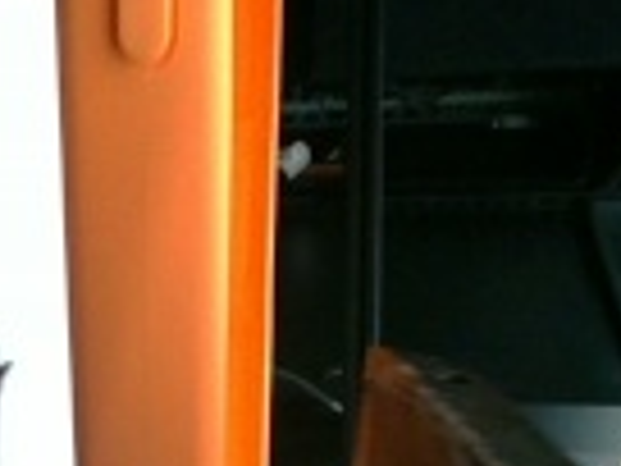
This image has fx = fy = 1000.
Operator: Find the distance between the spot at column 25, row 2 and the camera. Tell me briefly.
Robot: The spot at column 25, row 2 has a depth from the camera of 28.6 cm.
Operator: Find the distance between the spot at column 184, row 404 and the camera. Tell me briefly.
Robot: The spot at column 184, row 404 has a depth from the camera of 10.1 cm.
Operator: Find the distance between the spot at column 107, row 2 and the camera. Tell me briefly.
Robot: The spot at column 107, row 2 has a depth from the camera of 9.2 cm.
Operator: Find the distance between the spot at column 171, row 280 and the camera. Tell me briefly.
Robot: The spot at column 171, row 280 has a depth from the camera of 10.0 cm.
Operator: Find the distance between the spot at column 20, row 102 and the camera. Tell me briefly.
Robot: The spot at column 20, row 102 has a depth from the camera of 28.0 cm.
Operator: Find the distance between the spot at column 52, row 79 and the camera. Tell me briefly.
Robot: The spot at column 52, row 79 has a depth from the camera of 31.0 cm.
